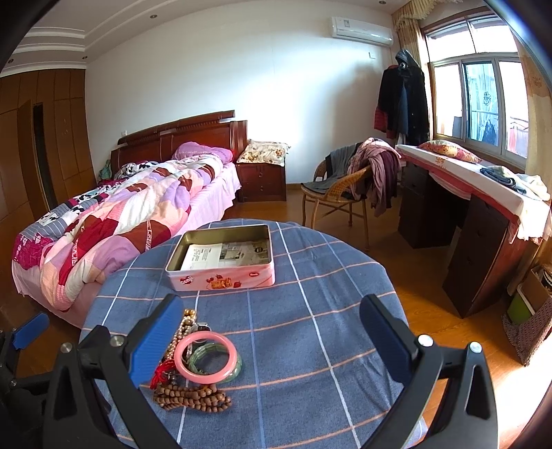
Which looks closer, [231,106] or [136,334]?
[136,334]

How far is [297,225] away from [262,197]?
6.059 feet

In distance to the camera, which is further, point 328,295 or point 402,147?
point 402,147

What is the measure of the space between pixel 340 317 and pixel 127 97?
3517 mm

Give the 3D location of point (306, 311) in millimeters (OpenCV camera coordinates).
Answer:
(57, 117, 307)

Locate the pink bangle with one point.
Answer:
(205, 357)

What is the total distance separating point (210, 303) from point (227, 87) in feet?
8.571

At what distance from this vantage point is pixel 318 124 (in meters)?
2.268

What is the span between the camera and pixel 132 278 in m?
0.382

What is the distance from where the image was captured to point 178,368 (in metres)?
0.193

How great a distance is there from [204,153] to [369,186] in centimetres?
157.9

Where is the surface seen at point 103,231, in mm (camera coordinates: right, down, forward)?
(-776, -21, 765)

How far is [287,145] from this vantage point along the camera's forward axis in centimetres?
233.5

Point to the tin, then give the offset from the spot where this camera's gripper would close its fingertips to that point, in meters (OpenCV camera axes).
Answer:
(224,257), offset (-0.097, 0.011, 0.320)

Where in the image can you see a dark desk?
(476,235)

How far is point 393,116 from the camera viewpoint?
5.366 ft

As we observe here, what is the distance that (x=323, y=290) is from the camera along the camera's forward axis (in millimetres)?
345

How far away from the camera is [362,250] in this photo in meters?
1.435

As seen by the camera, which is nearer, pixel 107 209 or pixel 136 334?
pixel 136 334

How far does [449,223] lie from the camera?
4.113 ft
